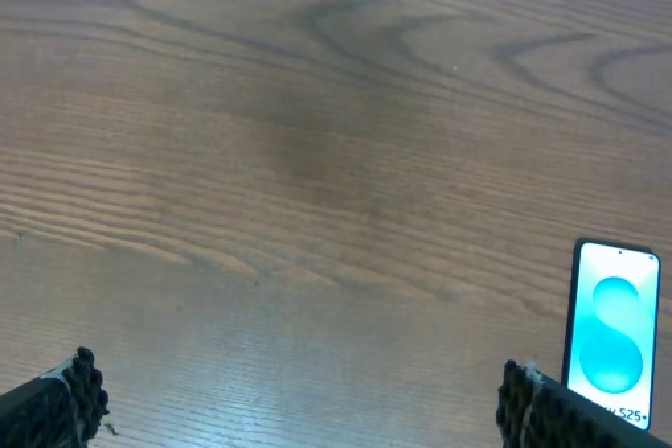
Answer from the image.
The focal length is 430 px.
is the phone on the gripper's right side
True or false? True.
What's the remaining forward stroke to the phone? (in centimeters) Just the number. 24.4
